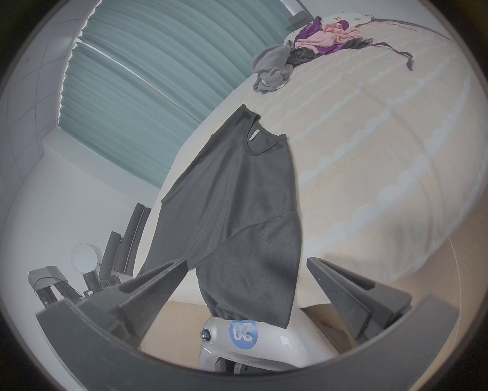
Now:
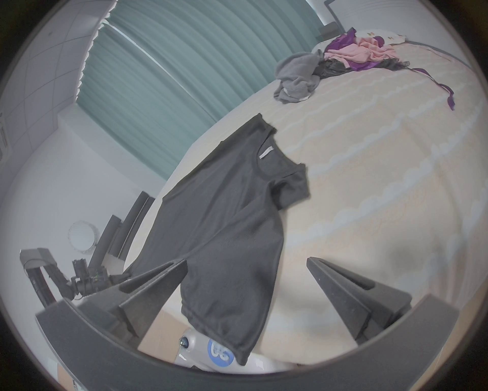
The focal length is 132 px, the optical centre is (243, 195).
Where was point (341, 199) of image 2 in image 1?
[320, 152]
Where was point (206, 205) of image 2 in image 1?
[207, 190]
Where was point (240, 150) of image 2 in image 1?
[230, 138]
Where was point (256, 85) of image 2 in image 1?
[235, 83]
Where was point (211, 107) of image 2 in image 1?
[194, 109]
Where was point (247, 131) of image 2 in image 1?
[234, 122]
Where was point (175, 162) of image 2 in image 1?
[166, 169]
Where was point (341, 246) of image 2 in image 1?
[326, 183]
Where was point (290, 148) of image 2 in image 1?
[274, 127]
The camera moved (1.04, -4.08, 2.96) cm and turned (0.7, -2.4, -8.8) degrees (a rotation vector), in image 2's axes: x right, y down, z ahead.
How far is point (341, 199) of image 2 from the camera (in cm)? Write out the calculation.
Same point in image 1: (320, 152)
Lens distortion: too large to triangulate
Depth ≈ 11.6 cm
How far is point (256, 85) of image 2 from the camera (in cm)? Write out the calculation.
Same point in image 1: (235, 83)
Lens distortion: too large to triangulate
Depth ≈ 121.0 cm
